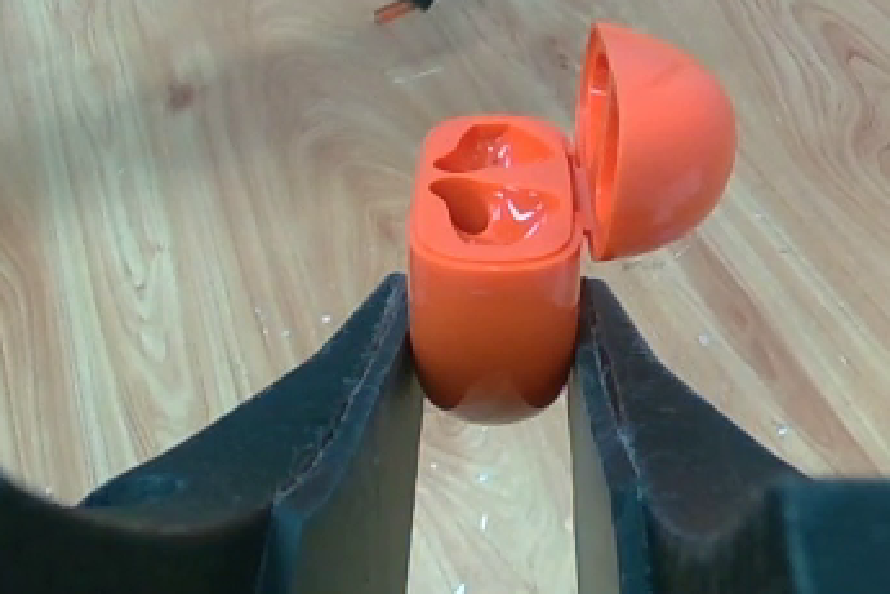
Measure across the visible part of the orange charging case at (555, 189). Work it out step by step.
Physical size ≈ 4.7 cm
Endpoints: (416, 358), (672, 48)
Size in the image = √((672 - 416)² + (358 - 48)²) = 402 px
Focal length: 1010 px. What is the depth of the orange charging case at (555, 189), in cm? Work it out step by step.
Depth = focal length × physical size / size in the image = 1010 × 4.7 / 402 = 11.8 cm
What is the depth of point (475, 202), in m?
0.125
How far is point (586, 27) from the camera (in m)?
0.442
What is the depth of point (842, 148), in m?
0.382
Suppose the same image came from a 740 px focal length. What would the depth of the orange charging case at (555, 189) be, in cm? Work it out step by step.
Depth = focal length × physical size / size in the image = 740 × 4.7 / 402 = 8.7 cm
